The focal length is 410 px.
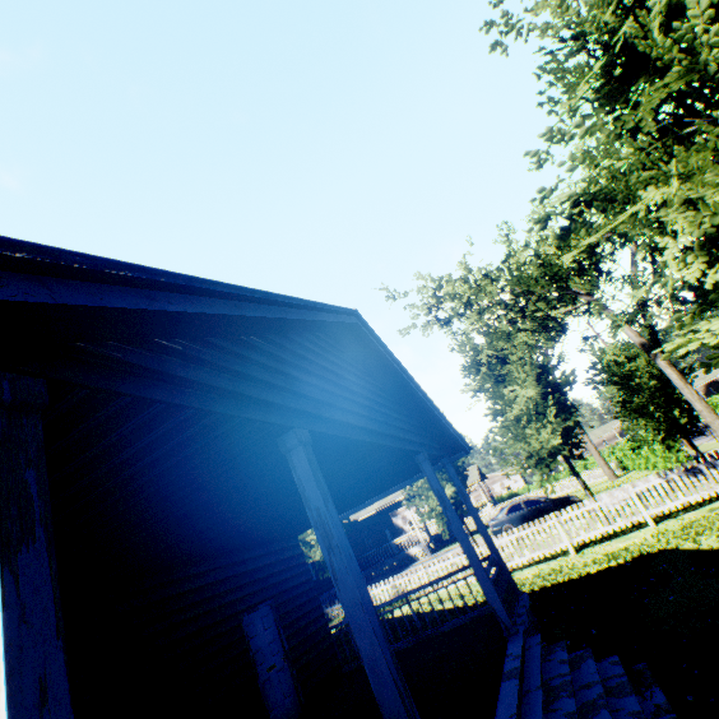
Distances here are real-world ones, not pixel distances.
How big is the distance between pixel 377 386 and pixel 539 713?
16.9 ft

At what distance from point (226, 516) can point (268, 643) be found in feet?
16.2

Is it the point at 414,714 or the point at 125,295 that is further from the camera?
the point at 414,714

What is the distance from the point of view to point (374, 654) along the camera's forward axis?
3160 millimetres

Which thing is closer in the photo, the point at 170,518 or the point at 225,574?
the point at 170,518

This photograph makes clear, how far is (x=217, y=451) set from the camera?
3581 mm

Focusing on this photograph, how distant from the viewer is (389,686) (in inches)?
121

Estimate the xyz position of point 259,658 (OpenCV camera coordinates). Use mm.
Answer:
(-2111, 6265, 8408)

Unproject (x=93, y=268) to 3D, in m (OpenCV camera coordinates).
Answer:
(-1.13, -0.38, 1.70)

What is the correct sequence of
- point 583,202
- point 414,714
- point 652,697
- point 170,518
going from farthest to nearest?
point 652,697 → point 170,518 → point 583,202 → point 414,714

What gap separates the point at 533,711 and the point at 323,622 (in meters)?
7.37

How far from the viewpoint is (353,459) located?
6.21 metres

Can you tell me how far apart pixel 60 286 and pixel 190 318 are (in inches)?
34.2

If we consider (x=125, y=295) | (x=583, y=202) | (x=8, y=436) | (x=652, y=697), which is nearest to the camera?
(x=8, y=436)

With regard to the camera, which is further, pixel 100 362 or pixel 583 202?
pixel 583 202

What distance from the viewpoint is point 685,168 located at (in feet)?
10.6

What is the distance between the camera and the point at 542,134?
161 inches

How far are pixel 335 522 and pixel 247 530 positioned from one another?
4.77 m

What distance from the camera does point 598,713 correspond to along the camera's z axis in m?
4.85

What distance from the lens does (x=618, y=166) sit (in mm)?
3628

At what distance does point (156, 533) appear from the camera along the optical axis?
5025mm

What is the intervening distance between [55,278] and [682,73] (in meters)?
4.05

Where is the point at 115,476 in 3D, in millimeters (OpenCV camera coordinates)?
(-1902, 911, 3107)
